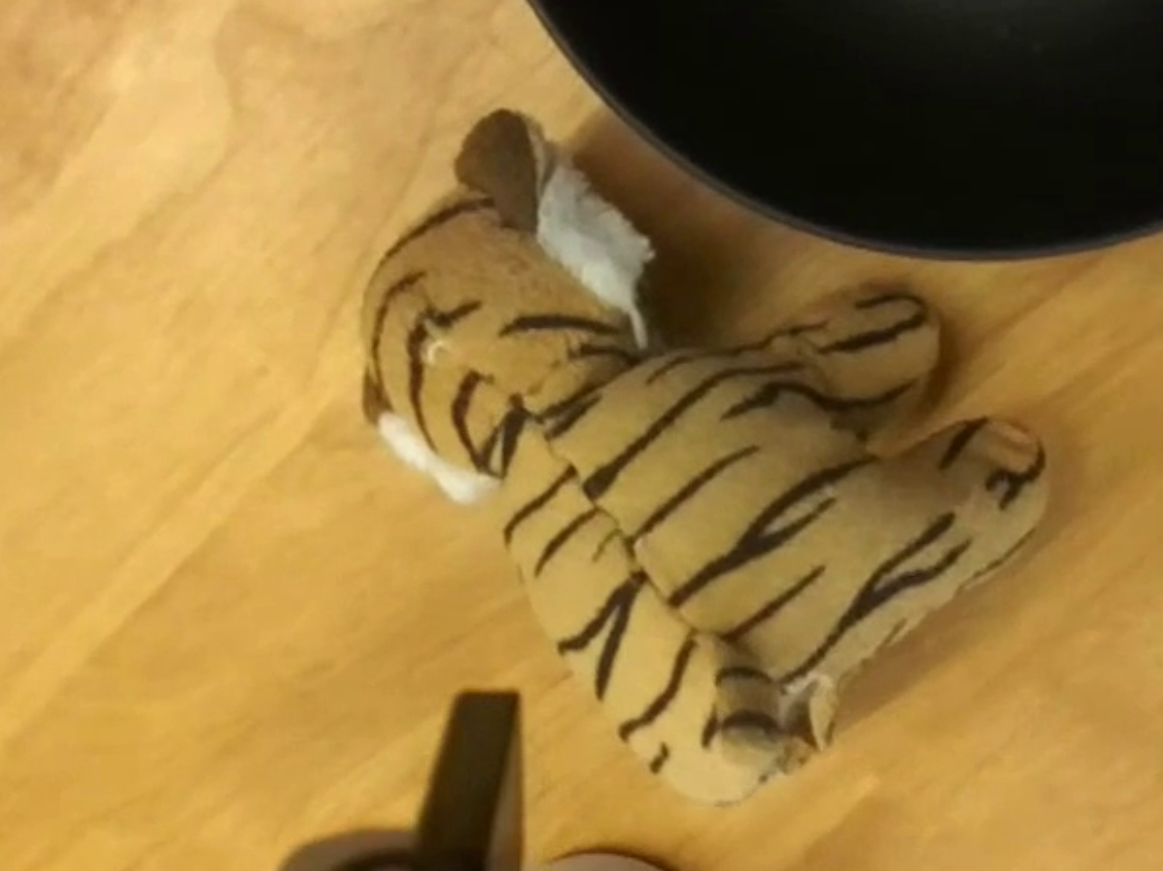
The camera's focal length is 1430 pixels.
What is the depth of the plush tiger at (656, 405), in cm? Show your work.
Real size ≈ 11.4 cm
Endpoints: (452, 201), (894, 642)
Size in the image = sqrt((894 - 452)^2 + (642 - 201)^2) = 624 px
Distance = focal length * real size / size in the image = 1430 * 11.4 / 624 = 26.1 cm
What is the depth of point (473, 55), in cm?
29.6
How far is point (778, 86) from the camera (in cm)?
26.0
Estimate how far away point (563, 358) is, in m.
0.253
